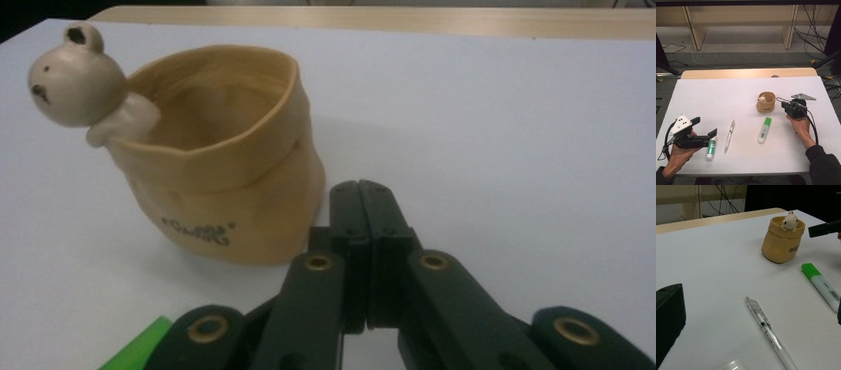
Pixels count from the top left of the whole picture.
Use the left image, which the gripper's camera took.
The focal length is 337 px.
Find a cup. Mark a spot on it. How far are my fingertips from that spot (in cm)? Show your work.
Where the fingertips would meet: pixel (353, 210), depth ≈ 11.2 cm
Cup: pixel (224, 185), depth ≈ 11.5 cm
Forward = object depth − fingertip depth = 11.5 − 11.2 = 0.3 cm
Right of the fingertips ≈ -4.4 cm
Down from the fingertips ≈ -0.8 cm
Total distance = √(forward² + right² + down²) = √(0.3² + (-4.4)² + (-0.8)²) = 4.5 cm
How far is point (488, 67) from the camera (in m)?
0.237
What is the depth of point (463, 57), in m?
0.248
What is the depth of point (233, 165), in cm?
11.0
